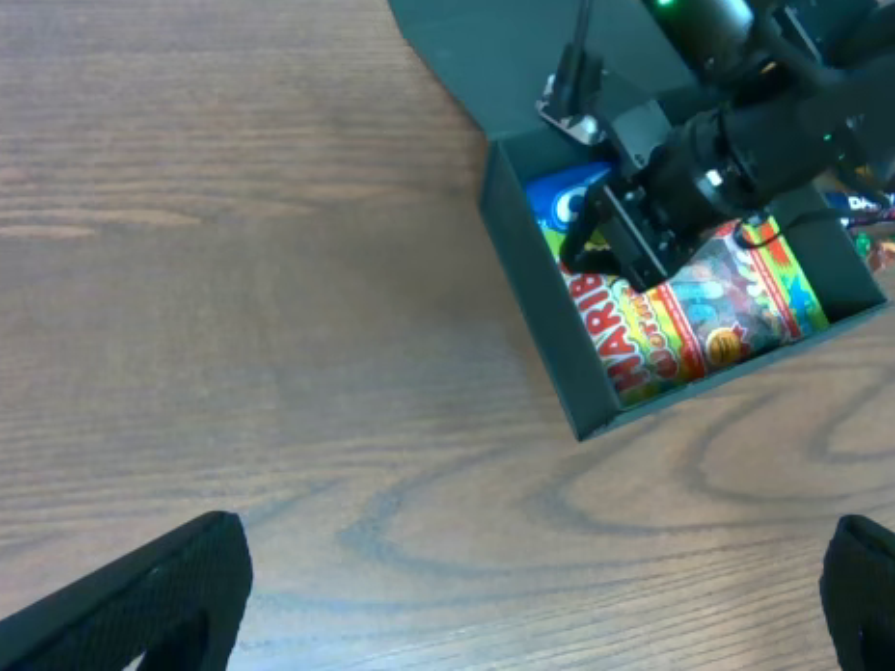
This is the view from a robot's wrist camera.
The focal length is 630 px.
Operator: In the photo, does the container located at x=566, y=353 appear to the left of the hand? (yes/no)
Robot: No
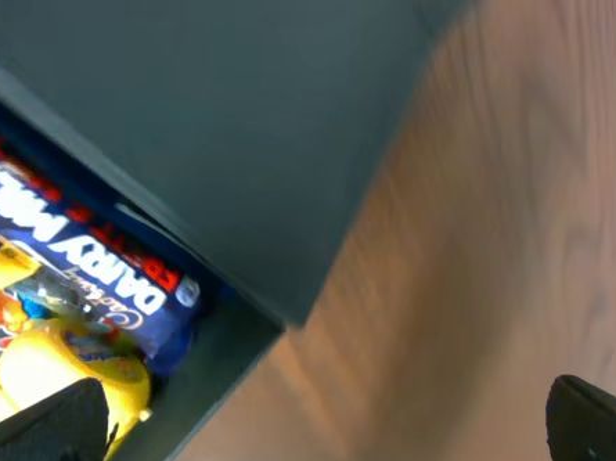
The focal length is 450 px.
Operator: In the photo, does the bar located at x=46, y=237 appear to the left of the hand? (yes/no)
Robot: Yes
